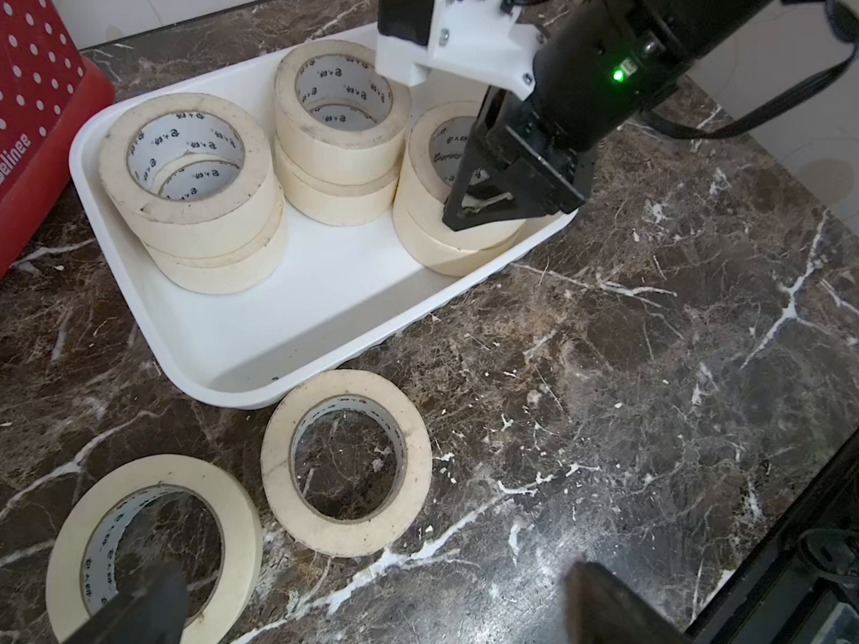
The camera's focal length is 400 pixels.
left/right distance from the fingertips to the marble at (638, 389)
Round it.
right 0.24 m

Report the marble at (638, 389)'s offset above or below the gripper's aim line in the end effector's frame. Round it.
down 0.10 m

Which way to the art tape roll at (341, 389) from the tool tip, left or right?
left

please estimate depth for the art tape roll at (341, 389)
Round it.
roughly 0.28 m

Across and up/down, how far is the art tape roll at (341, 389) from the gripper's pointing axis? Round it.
left 0.02 m, then down 0.06 m

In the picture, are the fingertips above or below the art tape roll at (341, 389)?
below

